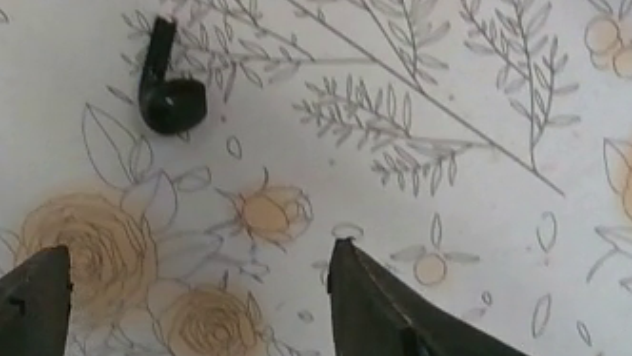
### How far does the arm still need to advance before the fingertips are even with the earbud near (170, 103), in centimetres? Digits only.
5.8

